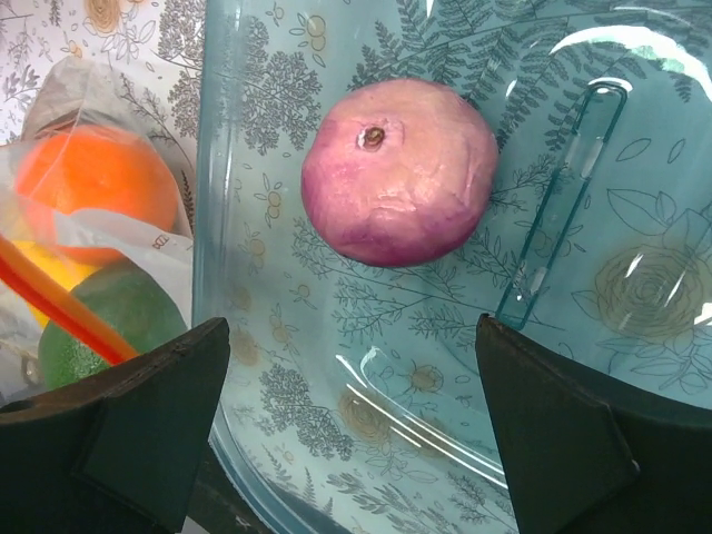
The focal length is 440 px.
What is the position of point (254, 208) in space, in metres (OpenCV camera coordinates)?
(-0.064, -0.040, 0.273)

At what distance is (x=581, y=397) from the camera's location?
81 millimetres

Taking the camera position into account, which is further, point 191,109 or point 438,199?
point 191,109

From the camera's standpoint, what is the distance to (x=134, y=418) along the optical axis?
86 mm

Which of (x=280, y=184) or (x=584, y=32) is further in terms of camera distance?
(x=280, y=184)

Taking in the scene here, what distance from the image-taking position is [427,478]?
10.37 inches

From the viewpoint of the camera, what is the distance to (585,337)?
19.2 centimetres

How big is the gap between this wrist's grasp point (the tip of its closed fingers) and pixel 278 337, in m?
0.158

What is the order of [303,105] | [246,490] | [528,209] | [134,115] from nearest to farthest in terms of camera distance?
1. [528,209]
2. [303,105]
3. [134,115]
4. [246,490]

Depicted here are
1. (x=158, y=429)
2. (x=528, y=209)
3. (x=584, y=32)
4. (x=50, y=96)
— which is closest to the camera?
(x=158, y=429)

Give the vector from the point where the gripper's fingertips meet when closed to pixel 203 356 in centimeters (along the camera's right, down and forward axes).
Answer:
(-4.2, 0.5, -2.6)

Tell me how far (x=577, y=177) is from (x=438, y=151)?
0.228 feet

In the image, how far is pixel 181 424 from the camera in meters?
0.109

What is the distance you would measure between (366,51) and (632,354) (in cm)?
18.1

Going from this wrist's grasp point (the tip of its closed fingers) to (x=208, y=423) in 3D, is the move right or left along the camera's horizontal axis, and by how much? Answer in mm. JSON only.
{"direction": "left", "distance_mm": 42}

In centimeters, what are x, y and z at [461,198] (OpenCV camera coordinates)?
(3.6, -2.5, 14.8)

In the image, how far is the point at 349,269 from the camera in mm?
249

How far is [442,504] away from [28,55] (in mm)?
461

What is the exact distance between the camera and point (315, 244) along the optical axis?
0.840 ft

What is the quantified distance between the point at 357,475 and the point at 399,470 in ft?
0.123

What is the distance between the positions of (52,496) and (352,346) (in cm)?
20.5

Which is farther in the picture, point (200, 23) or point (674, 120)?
point (200, 23)

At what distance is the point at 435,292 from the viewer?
0.737 ft

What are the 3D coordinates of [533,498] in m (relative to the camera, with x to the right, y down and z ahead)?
(0.041, 0.053, 0.101)

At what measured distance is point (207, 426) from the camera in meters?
0.127

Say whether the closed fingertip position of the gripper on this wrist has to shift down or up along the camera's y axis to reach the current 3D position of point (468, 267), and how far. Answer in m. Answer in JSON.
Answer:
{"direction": "up", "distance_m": 0.021}
